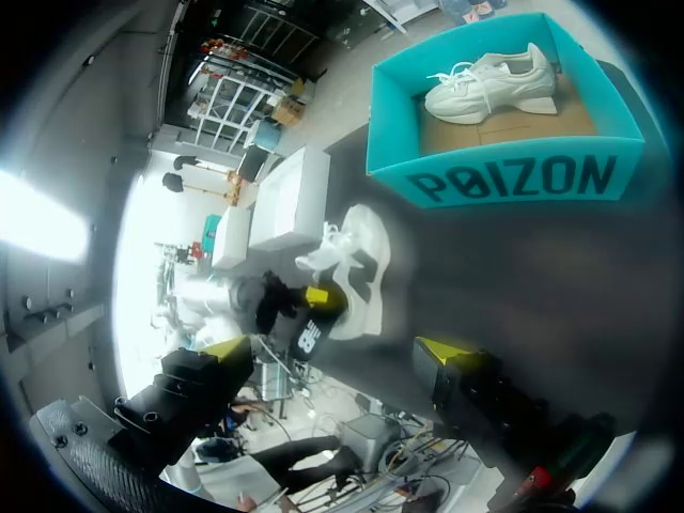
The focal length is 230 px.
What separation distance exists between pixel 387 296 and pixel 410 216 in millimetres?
169

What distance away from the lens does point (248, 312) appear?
1.416 feet

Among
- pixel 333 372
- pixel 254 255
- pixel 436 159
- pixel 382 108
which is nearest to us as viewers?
pixel 436 159

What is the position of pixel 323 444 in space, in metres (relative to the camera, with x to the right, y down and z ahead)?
(-0.083, 1.288, 1.168)

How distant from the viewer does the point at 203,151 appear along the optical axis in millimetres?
3896

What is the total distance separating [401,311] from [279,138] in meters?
3.75

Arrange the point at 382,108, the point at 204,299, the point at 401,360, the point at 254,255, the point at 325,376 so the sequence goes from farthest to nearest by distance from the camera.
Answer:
1. the point at 325,376
2. the point at 254,255
3. the point at 204,299
4. the point at 401,360
5. the point at 382,108

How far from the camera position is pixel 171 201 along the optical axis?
3.53 m

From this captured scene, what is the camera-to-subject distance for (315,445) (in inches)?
44.25

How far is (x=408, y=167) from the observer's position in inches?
10.49

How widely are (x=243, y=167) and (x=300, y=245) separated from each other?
4.301 ft

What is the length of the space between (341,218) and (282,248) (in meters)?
0.33

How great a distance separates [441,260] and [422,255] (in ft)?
0.14

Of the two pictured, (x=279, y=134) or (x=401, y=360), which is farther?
(x=279, y=134)

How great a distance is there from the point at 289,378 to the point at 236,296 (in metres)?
1.96

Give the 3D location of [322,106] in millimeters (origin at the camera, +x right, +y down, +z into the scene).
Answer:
(-167, -1937, 2421)

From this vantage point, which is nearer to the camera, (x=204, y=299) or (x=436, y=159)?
(x=436, y=159)

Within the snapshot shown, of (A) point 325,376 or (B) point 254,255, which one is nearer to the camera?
(B) point 254,255

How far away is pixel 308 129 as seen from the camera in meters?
2.55

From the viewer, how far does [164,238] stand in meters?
3.40

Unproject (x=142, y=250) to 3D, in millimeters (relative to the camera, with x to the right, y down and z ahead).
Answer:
(-3607, -133, 3089)

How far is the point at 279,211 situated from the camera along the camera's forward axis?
33.93 inches

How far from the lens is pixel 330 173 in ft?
2.20
